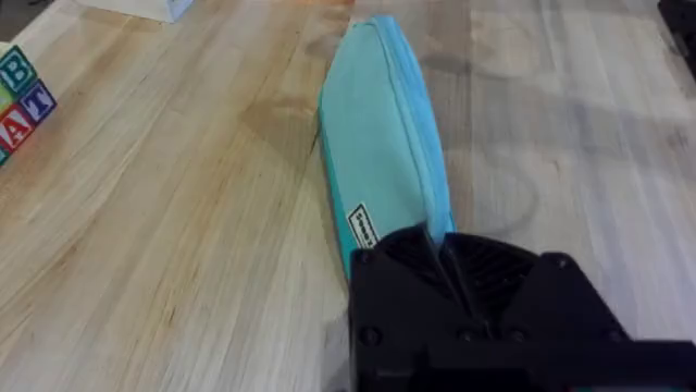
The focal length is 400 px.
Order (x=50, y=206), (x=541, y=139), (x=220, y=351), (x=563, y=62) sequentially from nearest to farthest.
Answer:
1. (x=220, y=351)
2. (x=50, y=206)
3. (x=541, y=139)
4. (x=563, y=62)

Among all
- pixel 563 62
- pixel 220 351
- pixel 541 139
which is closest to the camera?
pixel 220 351

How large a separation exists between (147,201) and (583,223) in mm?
335

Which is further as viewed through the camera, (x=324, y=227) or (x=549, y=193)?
(x=549, y=193)

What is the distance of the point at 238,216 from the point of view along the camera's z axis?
294 millimetres

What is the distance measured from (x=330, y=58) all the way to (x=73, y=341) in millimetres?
319

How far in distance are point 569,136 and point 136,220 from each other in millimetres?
370

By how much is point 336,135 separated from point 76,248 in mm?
197

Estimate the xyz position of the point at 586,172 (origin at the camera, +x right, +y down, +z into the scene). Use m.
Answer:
(0.207, -0.024, 0.339)

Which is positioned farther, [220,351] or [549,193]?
[549,193]

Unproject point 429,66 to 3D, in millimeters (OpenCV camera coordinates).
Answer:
(86, -136, 405)

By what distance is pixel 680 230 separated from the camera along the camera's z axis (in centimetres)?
31.1

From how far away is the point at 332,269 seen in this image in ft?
0.902

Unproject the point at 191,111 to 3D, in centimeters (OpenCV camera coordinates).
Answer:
(-13.5, -7.8, 35.0)

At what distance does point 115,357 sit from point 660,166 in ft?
1.464

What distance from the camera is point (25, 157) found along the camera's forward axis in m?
0.312

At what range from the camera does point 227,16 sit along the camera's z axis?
0.432m

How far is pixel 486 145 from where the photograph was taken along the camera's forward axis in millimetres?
349

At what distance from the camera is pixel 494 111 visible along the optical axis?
37.3cm

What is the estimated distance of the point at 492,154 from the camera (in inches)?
13.52

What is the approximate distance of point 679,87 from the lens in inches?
16.08

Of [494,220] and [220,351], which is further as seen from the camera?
[494,220]

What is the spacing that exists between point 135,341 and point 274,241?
0.344 feet
